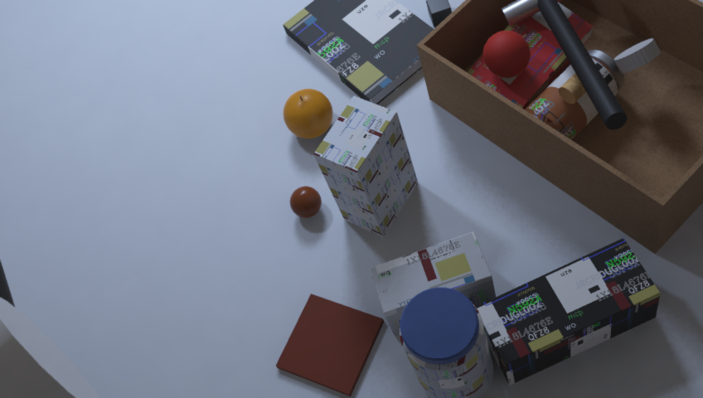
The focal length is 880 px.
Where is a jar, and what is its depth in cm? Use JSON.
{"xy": [446, 344], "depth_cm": 90.0}
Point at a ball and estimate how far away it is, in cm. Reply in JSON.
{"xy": [305, 201], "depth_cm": 116.2}
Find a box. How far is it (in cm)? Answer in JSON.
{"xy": [431, 271], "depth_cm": 103.2}
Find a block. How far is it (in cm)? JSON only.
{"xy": [438, 11], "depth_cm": 128.8}
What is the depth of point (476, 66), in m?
1.183
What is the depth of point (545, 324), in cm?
97.3
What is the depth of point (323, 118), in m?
1.218
